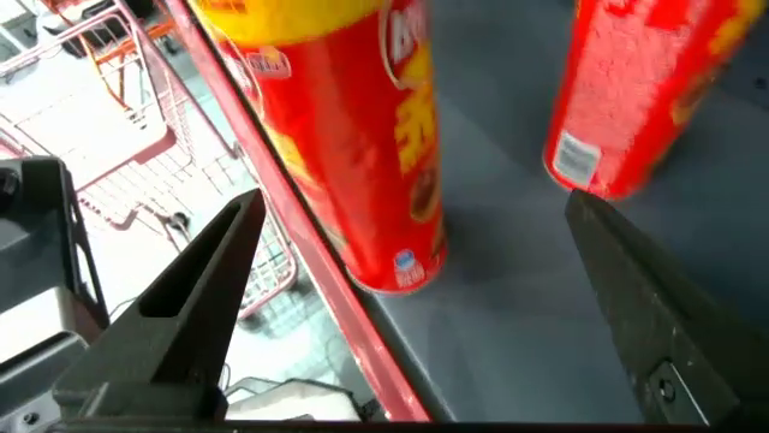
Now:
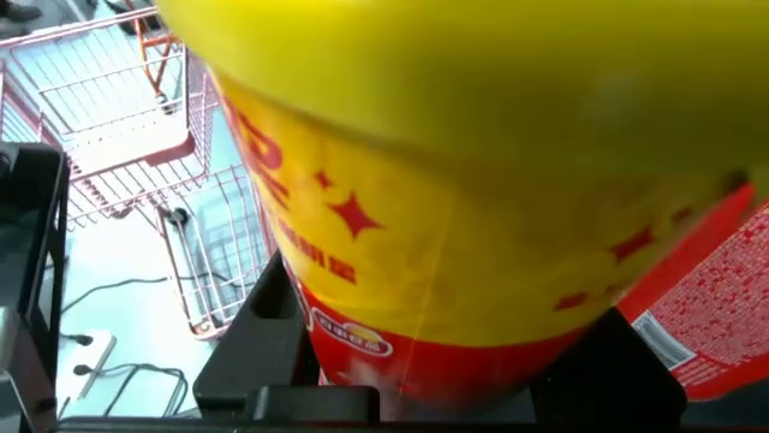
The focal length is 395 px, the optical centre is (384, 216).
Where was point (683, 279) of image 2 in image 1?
[574, 89]
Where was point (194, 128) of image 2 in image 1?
[170, 122]
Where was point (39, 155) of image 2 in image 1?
[39, 165]
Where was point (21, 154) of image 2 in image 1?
[24, 167]
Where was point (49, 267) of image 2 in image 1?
[82, 257]
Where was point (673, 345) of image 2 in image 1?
[584, 151]
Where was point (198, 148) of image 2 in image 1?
[180, 140]
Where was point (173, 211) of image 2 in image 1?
[172, 215]
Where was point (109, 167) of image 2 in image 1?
[102, 175]
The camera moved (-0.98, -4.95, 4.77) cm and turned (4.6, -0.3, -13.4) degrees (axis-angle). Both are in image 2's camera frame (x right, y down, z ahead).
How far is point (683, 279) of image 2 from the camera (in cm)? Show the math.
Same point in image 1: (574, 89)
Lens distortion: small
With the camera's turn undone = (574, 89) rotated by (-4.6, 0.3, 13.4) degrees = (593, 169)
Shift in y = 169 - 279 = -110 px
Pixels from centre = 169 - 216 = -47 px
Depth = (focal length * move down - pixels from centre * move ahead) / shift = (395 * (-4.95) - (-47) * 4.77) / (-110) = (-1955.25 - (-224.19)) / (-110) = -1731.06 / (-110) = 15.7 cm
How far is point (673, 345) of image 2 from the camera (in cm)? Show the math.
Same point in image 1: (584, 151)
Lens distortion: small
With the camera's turn undone = (584, 151) rotated by (-4.6, 0.3, 13.4) degrees = (591, 231)
Shift in y = 231 - 345 = -114 px
Pixels from centre = 231 - 216 = 15 px
Depth = (focal length * move down - pixels from centre * move ahead) / shift = (395 * (-4.95) - 15 * 4.77) / (-114) = (-1955.25 - 71.55) / (-114) = -2026.8 / (-114) = 17.8 cm
